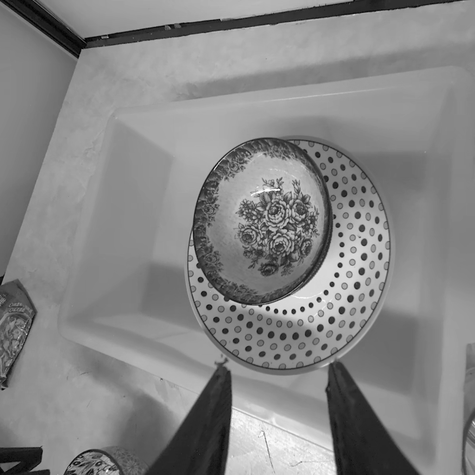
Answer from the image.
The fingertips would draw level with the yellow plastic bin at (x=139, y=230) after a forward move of 10 inches.
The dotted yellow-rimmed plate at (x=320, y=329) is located 6 inches from the end effector's fingertips.
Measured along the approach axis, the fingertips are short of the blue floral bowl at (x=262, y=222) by 6 inches.
